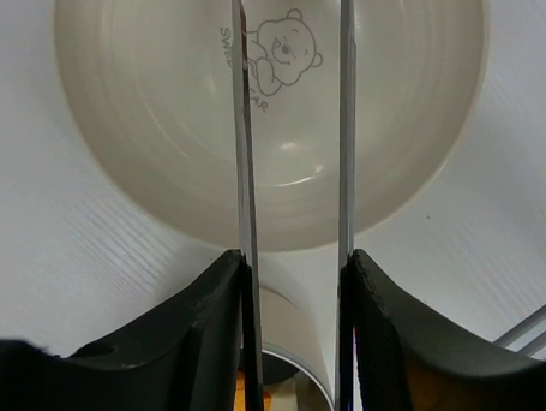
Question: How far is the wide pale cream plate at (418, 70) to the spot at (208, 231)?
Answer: About 0.137 meters

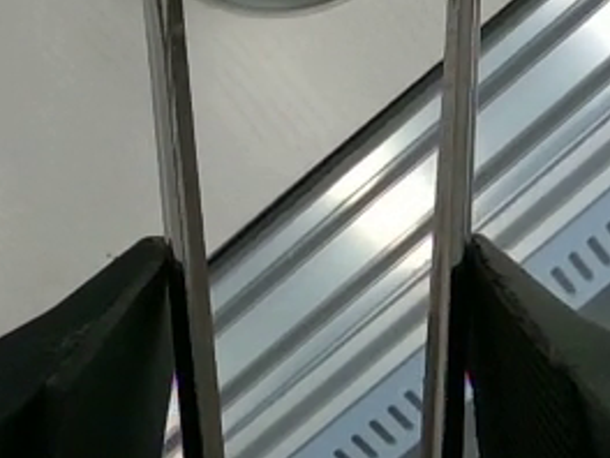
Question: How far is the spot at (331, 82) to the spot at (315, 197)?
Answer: About 0.051 meters

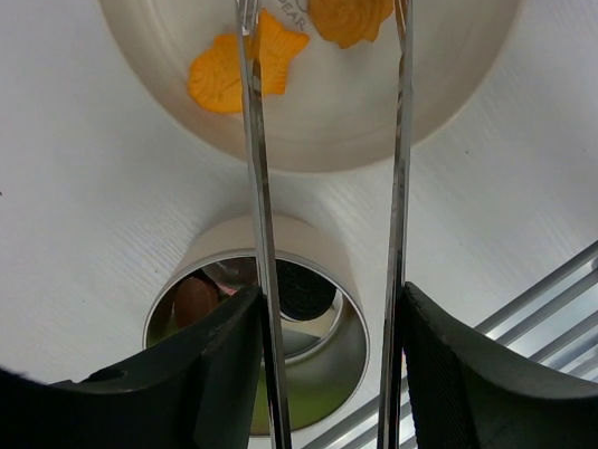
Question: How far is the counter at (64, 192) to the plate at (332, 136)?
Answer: About 0.159 meters

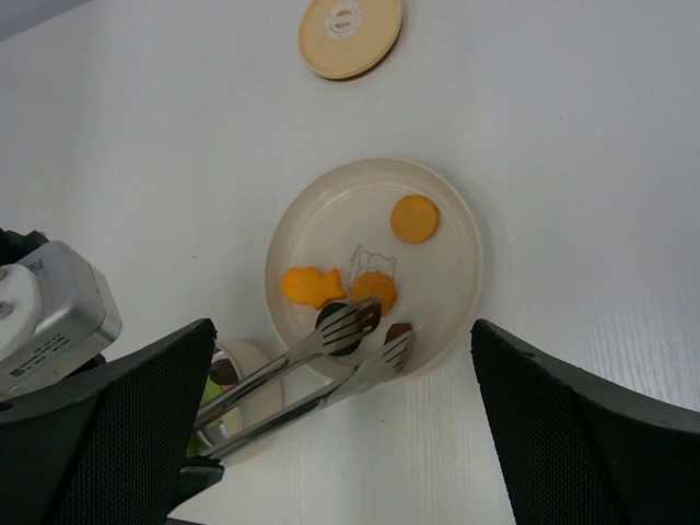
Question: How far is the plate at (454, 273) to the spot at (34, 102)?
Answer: About 0.721 meters

